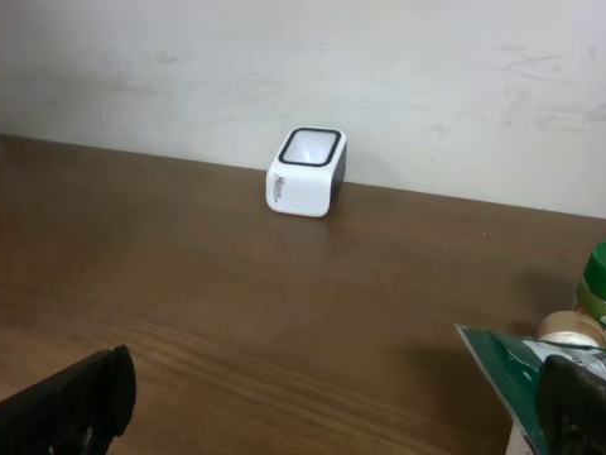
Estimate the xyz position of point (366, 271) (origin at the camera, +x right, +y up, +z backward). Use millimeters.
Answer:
(69, -47, -438)

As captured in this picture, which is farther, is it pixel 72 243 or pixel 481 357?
pixel 72 243

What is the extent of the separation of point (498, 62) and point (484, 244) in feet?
0.762

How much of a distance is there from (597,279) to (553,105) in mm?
299

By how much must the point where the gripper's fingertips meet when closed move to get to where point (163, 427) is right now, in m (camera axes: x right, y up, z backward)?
(-0.099, -0.101, -0.188)

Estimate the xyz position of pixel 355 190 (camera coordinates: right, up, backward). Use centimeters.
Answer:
(8.1, 5.7, -62.8)

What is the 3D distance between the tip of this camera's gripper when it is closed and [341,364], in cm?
24.3

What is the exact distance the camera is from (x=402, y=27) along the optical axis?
0.529m

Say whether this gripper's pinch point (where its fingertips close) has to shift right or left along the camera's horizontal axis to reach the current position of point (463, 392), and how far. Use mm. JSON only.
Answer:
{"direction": "right", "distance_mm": 114}

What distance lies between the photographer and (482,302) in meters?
0.387

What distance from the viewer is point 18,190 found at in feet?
2.172

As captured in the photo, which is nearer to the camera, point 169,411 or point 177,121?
point 169,411

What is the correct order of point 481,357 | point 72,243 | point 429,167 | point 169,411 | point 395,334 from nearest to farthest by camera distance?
point 481,357
point 169,411
point 395,334
point 72,243
point 429,167

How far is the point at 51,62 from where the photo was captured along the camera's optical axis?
0.796 m

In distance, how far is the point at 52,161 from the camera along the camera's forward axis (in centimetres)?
78.2

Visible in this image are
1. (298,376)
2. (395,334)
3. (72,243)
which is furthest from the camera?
(72,243)

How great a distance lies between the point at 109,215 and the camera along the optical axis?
573 mm

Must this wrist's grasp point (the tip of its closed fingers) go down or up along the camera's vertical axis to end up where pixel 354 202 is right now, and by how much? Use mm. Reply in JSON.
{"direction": "up", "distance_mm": 70}

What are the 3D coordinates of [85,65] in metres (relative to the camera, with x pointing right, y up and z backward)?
(-0.396, 0.296, -0.765)

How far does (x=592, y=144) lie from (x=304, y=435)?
0.497 metres

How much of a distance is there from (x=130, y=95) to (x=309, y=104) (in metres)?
0.351

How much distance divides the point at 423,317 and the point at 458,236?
167 mm

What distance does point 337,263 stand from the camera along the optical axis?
0.452 meters

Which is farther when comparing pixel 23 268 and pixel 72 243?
pixel 72 243

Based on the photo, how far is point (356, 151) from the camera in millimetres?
631

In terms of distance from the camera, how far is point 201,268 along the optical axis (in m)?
0.453

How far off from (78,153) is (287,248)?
558mm
